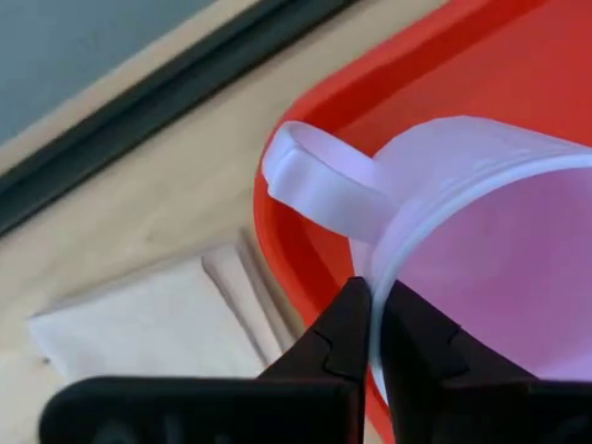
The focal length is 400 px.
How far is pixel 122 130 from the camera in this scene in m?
0.204

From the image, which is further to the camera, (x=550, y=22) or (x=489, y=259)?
(x=550, y=22)

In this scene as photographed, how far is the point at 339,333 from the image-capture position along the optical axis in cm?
7.1

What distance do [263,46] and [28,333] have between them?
0.650ft

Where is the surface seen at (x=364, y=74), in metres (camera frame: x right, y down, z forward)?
(0.032, -0.068, 0.184)

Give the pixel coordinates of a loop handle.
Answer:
(304, 189)

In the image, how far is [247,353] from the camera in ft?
0.697

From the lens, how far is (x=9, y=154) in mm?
212

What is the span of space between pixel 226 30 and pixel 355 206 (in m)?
0.135

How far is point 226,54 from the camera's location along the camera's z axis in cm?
19.8

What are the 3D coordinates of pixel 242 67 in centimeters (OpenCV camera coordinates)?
(-2.6, -7.6, 19.8)

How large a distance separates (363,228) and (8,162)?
0.647 ft

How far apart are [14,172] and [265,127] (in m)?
0.130

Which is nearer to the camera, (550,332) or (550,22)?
(550,332)

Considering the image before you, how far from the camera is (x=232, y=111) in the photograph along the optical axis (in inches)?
8.17

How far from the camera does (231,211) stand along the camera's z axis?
0.700 feet

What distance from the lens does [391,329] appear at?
7.7 centimetres

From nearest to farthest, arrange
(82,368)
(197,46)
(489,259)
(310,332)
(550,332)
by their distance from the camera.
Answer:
(310,332), (550,332), (489,259), (197,46), (82,368)
